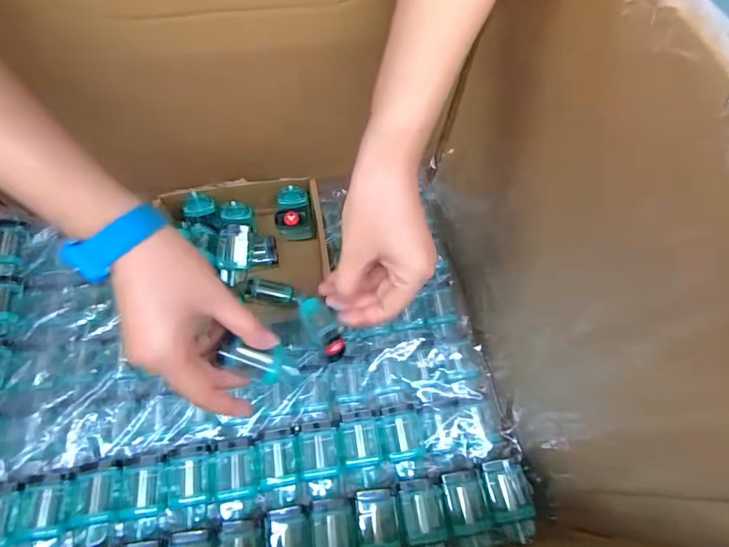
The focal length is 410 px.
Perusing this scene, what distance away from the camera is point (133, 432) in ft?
1.198

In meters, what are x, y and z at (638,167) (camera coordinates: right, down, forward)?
(0.149, -0.058, 0.229)

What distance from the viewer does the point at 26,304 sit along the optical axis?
393 mm

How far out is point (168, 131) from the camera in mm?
376

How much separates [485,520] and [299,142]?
377mm

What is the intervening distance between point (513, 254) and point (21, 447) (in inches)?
17.77

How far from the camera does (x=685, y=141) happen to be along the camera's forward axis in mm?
197

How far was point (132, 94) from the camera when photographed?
350 mm

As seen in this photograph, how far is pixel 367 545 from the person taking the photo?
12.87 inches

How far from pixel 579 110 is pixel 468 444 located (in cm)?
28.6

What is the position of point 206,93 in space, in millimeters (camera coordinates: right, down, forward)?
(-149, -170, 381)

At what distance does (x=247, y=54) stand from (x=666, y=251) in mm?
367

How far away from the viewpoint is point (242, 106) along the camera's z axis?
39.5 centimetres

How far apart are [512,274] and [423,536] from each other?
0.223m

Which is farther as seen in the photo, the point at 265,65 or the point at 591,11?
the point at 265,65

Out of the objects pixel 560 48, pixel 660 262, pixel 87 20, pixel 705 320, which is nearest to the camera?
pixel 705 320

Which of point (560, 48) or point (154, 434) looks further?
point (154, 434)

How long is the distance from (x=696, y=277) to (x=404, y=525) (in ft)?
0.885

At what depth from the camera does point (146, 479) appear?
1.102 ft

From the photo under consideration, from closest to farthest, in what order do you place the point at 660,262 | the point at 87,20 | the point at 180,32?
1. the point at 660,262
2. the point at 87,20
3. the point at 180,32

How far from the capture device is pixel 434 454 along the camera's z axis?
37.9 centimetres

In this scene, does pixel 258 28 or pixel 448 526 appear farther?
pixel 258 28

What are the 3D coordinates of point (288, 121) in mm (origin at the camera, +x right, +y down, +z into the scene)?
(-77, -153, 408)
